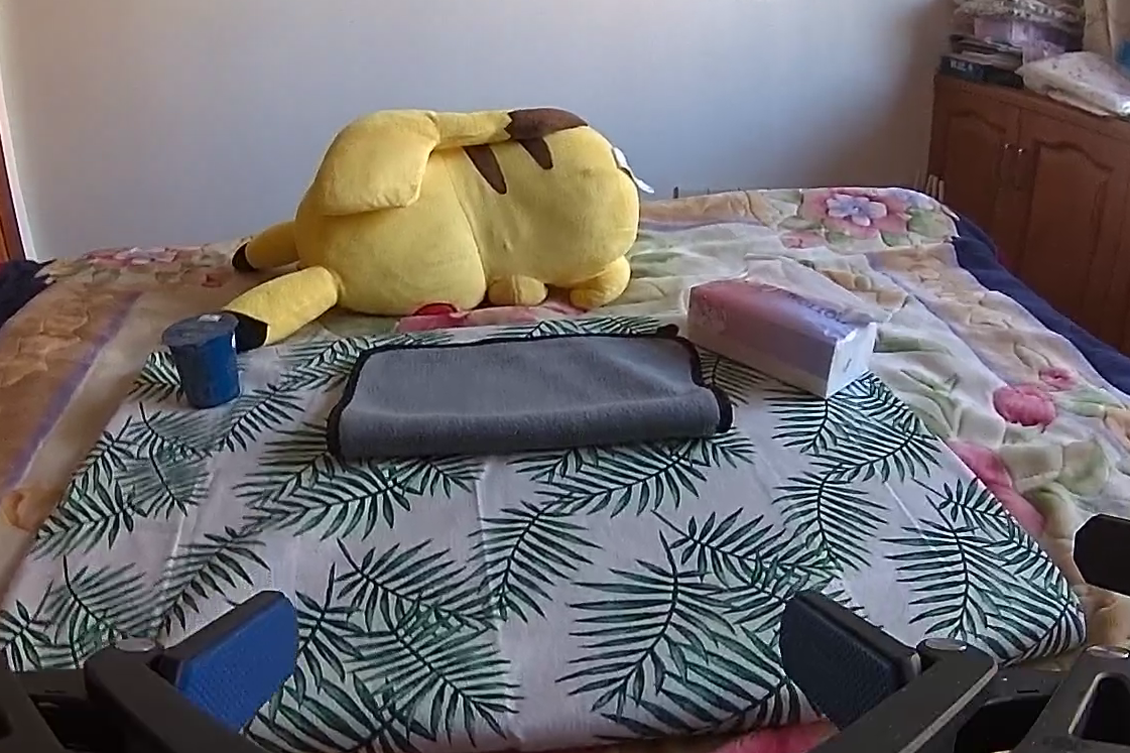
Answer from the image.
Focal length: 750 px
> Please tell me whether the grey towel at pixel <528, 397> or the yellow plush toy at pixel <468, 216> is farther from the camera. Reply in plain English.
Given the grey towel at pixel <528, 397> and the yellow plush toy at pixel <468, 216>, the farther one from the lens is the yellow plush toy.
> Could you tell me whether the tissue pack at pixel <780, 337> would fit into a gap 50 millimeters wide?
no
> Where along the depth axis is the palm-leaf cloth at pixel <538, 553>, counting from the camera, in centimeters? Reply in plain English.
The range from the camera to the palm-leaf cloth at pixel <538, 553> is 44.4 centimeters.
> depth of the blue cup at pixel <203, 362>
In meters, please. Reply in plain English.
Along the camera's viewing axis, the blue cup at pixel <203, 362> is 0.582 meters out.
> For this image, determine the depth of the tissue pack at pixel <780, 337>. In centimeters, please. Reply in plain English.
From the viewpoint of this photo, the tissue pack at pixel <780, 337> is 61.7 centimeters away.
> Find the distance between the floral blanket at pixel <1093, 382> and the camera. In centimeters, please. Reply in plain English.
The distance from the camera to the floral blanket at pixel <1093, 382> is 66.6 centimeters.
